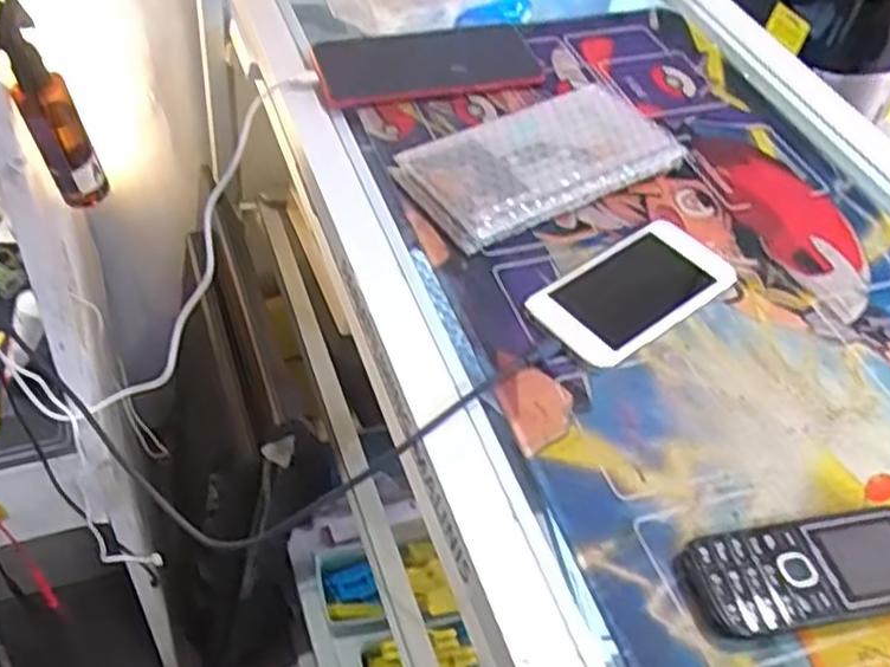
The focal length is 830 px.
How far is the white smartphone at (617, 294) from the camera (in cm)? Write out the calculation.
Opposite edges: (559, 342), (705, 245)
Physical span across the line of sight ~ 10.0 cm
Apparent span = sqrt((705 - 559)**2 + (342 - 245)**2) = 175 px
Depth = focal length * physical span / apparent span = 830 * 10.0 / 175 = 47.4 cm
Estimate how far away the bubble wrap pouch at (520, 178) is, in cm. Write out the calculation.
Opposite edges: (422, 208), (643, 114)
Physical span across the line of sight ~ 15.5 cm
Apparent span = sqrt((643 - 422)**2 + (208 - 114)**2) = 240 px
Depth = focal length * physical span / apparent span = 830 * 15.5 / 240 = 53.6 cm
